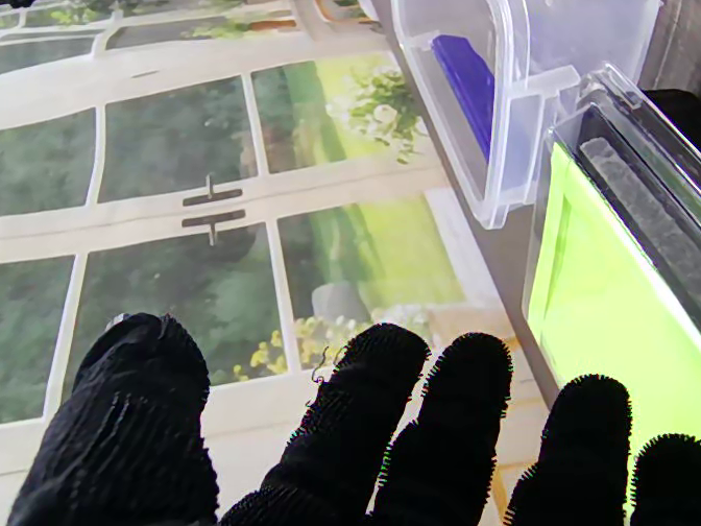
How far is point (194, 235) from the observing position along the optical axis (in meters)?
0.619

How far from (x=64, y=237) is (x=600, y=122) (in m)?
0.583

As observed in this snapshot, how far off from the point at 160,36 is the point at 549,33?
847 mm

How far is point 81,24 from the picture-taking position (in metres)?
0.953

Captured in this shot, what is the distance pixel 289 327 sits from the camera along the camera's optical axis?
0.534m

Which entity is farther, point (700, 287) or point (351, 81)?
point (351, 81)

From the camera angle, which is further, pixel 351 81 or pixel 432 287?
pixel 351 81

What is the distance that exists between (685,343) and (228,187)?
0.574 metres

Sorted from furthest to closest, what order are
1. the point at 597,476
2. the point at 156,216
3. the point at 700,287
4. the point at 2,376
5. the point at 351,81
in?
the point at 351,81 → the point at 156,216 → the point at 2,376 → the point at 700,287 → the point at 597,476

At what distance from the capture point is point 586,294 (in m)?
0.217

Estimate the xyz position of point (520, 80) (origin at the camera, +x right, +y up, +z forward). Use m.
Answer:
(0.064, 0.069, 0.215)

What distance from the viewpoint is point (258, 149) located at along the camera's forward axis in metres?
0.715

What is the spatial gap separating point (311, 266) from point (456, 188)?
0.193m

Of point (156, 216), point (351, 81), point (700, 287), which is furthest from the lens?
point (351, 81)

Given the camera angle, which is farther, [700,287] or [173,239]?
[173,239]

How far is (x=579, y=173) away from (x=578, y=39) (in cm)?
5.6

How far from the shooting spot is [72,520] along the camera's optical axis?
0.225 ft

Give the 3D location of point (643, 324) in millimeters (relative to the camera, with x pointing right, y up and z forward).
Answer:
(94, -20, 181)

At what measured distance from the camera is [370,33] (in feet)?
2.919

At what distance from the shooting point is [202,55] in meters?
0.871

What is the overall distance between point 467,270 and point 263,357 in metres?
0.222

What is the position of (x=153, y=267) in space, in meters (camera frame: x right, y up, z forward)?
(-0.202, -0.005, 0.591)

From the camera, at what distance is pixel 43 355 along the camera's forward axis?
1.719ft
